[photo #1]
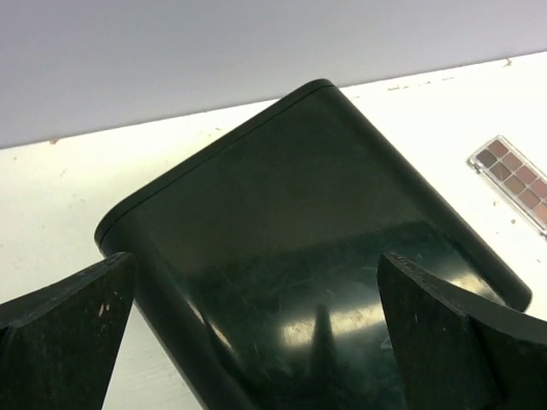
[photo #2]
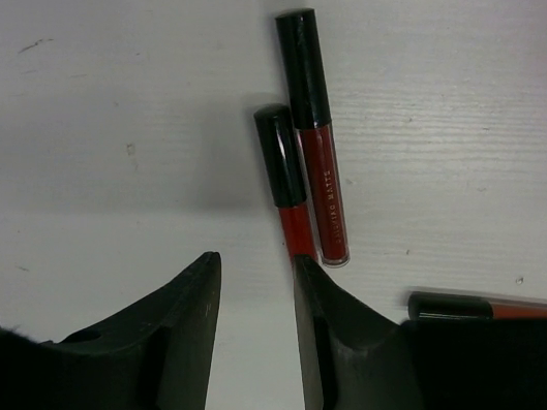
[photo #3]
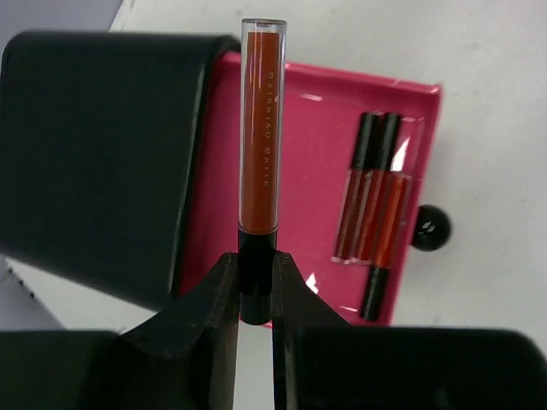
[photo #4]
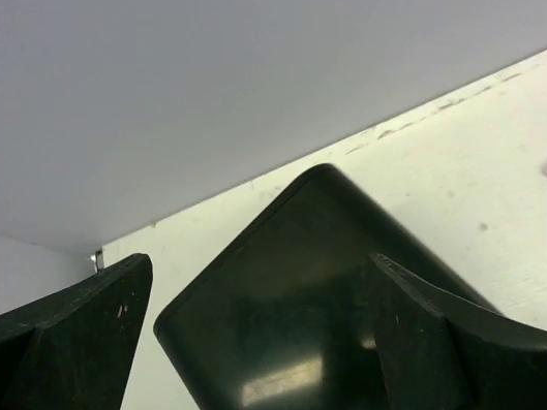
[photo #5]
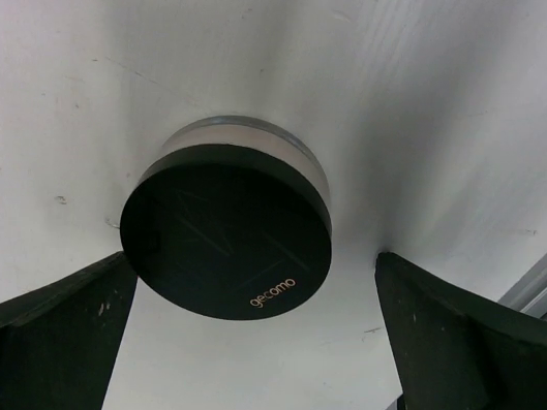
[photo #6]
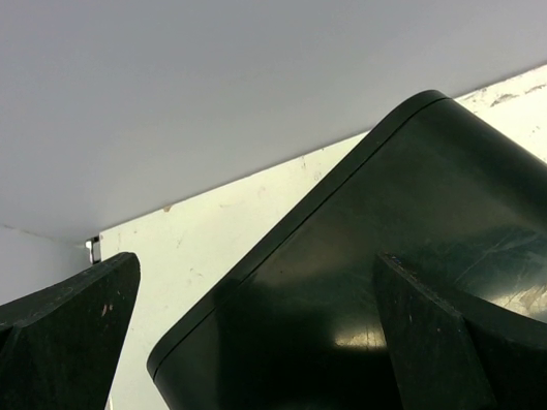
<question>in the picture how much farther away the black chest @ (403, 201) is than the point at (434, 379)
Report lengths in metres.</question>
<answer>Subtracting the depth of the point at (434, 379) from that of the black chest @ (403, 201) gives 0.062 m.</answer>
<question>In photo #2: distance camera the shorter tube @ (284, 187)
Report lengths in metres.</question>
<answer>The scene depth at the shorter tube @ (284, 187) is 0.158 m.</answer>
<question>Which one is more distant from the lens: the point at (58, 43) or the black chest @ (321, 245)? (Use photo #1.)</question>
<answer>Measured from the camera, the farther of the point at (58, 43) and the black chest @ (321, 245) is the point at (58, 43).</answer>
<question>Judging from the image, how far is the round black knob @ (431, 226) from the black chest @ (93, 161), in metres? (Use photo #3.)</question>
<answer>The 3D distance between the round black knob @ (431, 226) and the black chest @ (93, 161) comes to 0.225 m.</answer>
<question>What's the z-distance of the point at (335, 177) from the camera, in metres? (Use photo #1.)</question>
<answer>The point at (335, 177) has a depth from the camera of 0.242 m.</answer>
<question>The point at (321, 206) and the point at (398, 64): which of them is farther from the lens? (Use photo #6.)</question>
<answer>Between the point at (321, 206) and the point at (398, 64), the one lying at greater depth is the point at (398, 64).</answer>
